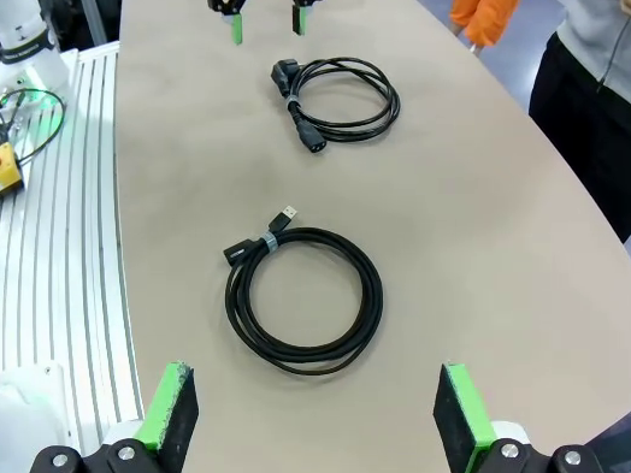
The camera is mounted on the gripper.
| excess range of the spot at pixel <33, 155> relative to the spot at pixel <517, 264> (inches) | 10.8 |
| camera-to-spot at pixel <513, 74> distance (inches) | 89.0 |
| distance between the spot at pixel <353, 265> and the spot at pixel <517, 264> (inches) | 7.5 |
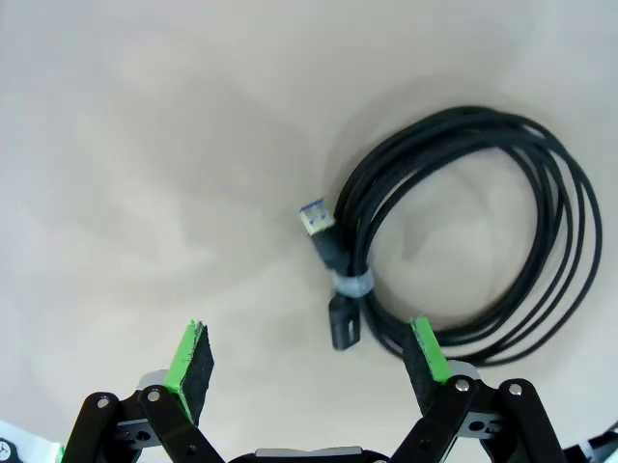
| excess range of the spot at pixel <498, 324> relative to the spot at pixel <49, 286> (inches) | 1.3 |
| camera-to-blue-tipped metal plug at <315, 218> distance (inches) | 6.1 |
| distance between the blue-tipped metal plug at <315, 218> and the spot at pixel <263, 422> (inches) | 6.8 |
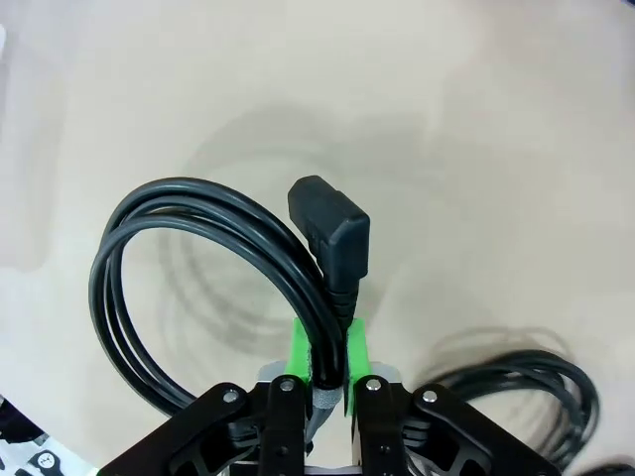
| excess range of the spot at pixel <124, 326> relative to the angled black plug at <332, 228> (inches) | 2.2 |
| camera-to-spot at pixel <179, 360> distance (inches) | 10.1 |
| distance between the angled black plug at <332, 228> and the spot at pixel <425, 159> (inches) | 3.8 |
